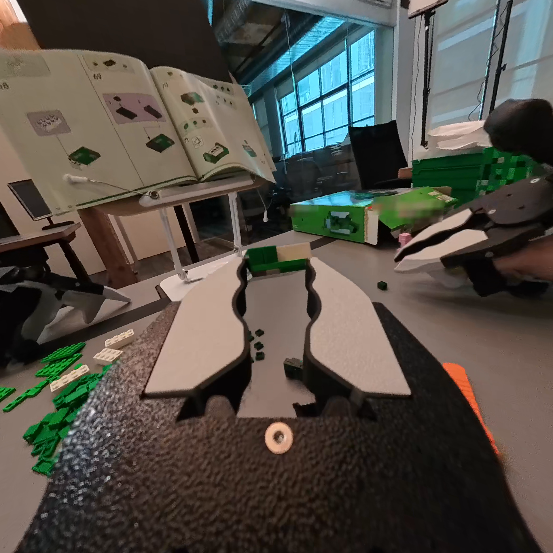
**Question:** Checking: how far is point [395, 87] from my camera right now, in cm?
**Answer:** 348.5 cm

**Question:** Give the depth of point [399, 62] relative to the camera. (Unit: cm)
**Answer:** 335.2 cm

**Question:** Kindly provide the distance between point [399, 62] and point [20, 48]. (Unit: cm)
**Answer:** 467.9 cm

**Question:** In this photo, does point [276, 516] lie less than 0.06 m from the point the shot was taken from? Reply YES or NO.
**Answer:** YES

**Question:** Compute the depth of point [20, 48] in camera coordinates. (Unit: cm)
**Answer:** 26.4 cm

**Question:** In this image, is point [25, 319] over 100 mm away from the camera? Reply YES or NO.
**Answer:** YES

